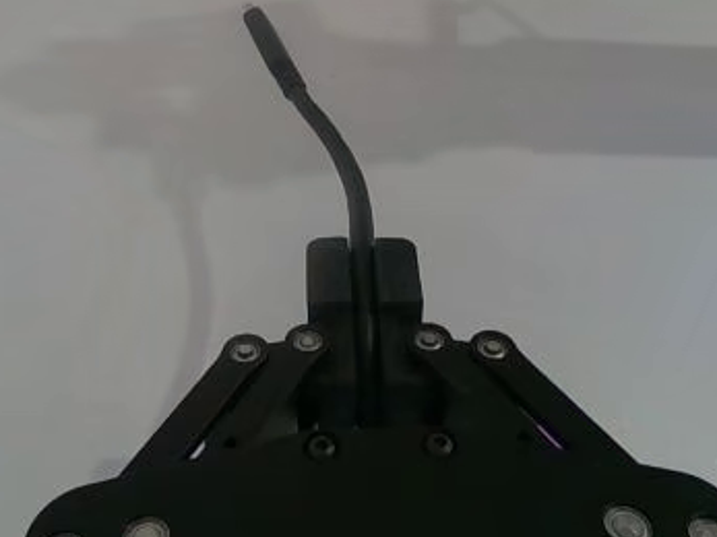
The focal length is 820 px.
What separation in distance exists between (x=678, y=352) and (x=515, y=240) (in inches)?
2.13

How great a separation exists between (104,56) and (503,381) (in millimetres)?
202

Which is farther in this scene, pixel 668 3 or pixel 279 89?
pixel 668 3

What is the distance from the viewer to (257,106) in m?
0.271

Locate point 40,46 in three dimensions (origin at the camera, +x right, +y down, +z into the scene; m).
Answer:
(-0.113, -0.079, 0.280)

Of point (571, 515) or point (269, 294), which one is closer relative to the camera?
point (571, 515)

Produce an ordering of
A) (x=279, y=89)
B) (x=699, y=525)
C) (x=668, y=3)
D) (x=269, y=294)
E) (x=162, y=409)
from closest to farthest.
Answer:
(x=699, y=525)
(x=162, y=409)
(x=269, y=294)
(x=279, y=89)
(x=668, y=3)

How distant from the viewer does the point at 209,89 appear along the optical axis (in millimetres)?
274

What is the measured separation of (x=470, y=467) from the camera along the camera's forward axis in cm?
10.9

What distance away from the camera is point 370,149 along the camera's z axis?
0.864ft

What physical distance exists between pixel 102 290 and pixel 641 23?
0.231 m

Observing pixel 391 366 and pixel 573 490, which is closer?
pixel 573 490

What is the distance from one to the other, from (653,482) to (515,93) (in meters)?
0.201

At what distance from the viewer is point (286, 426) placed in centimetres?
13.7

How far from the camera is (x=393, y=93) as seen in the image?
281 mm

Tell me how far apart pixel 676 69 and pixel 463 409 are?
0.720 feet

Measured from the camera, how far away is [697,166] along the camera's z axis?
0.270 m

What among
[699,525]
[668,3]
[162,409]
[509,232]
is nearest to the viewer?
[699,525]

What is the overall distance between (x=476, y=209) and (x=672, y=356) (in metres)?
0.069

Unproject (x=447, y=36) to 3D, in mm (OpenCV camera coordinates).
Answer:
(34, -89, 305)

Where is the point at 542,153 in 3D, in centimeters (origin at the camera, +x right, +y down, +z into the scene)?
(6.1, -3.8, 26.9)

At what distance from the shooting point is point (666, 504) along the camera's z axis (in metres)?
0.104

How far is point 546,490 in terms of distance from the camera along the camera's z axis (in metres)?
0.106
